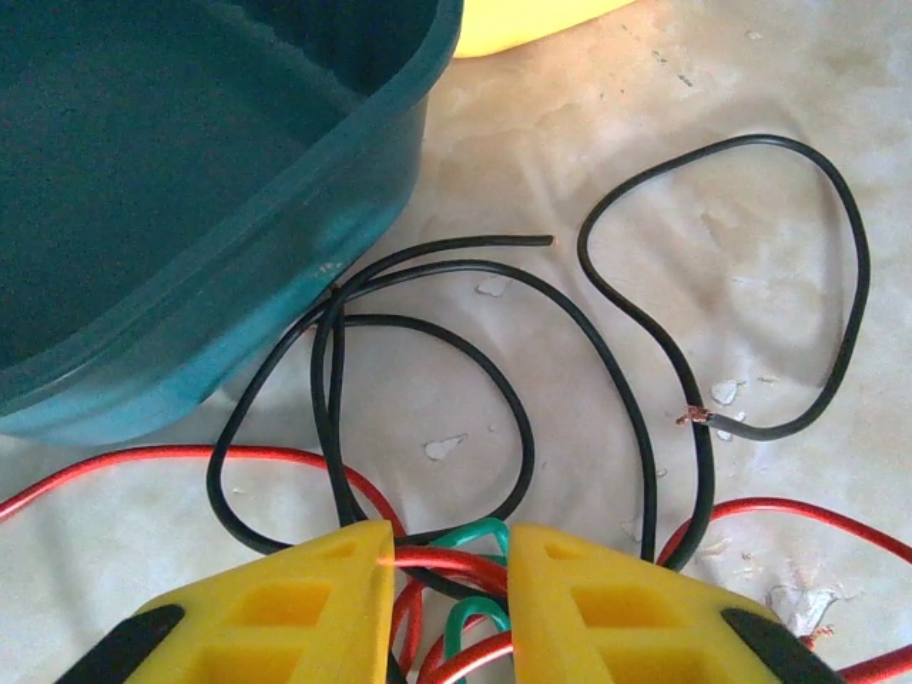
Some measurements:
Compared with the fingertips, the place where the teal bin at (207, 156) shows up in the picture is higher.
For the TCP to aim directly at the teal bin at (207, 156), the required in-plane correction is 0.079 meters to the left and 0.048 meters up.
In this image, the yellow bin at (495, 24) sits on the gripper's right.
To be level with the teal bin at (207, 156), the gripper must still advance 0.118 meters.
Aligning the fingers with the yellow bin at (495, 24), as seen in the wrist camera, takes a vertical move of 0.087 meters up.
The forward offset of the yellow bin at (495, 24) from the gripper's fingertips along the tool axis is 0.149 meters.
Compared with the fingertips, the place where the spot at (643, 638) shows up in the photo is lower.
